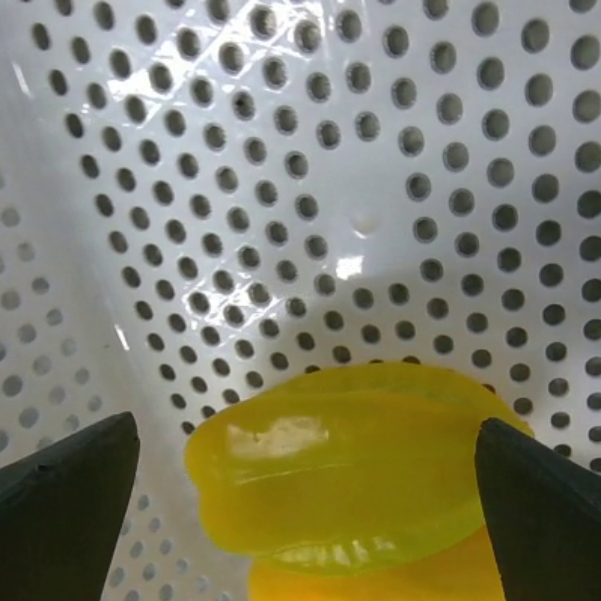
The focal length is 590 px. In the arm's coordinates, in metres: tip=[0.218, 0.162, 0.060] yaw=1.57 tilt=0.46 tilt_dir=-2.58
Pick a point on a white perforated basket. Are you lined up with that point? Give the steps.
White perforated basket: at (155, 210)
Where the gripper would land: (316, 405)
Error right in the image ≈ -0.059 m
Error up in the image ≈ 0.041 m
Image right, in the arm's axes = (cos(yaw), sin(yaw)) = (cos(1.57), sin(1.57)) = (0.001, 1.000)
Image up, in the arm's axes = (-sin(yaw), cos(yaw)) = (-1.000, 0.001)
Move = error right × image right + error up × image up = -0.059 × (0.001, 1.000) + 0.041 × (-1.000, 0.001) = (-0.041, -0.059) m
Goal = tip + move = (0.218, 0.162) + (-0.041, -0.059) = (0.177, 0.103) m
Length of the move = √((-0.041)² + (-0.059)²) = 0.072 m
Lined up (within 0.02 m)? 0.072 ≥ 0.02, so no
